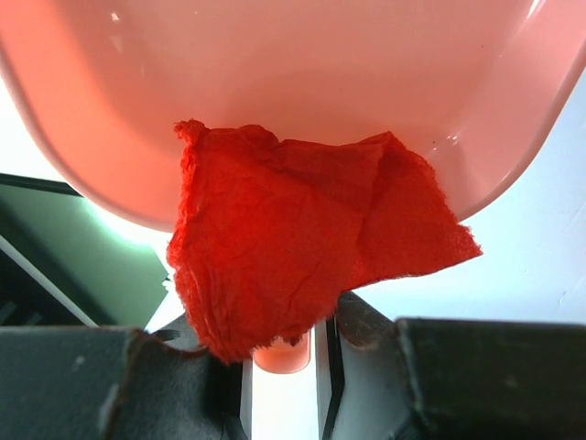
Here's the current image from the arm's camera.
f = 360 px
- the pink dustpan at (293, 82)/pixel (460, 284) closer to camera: pink dustpan at (293, 82)
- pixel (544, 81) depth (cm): 9
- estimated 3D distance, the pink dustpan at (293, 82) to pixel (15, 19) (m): 0.07
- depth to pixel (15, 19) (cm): 9
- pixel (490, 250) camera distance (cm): 53
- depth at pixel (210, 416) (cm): 6
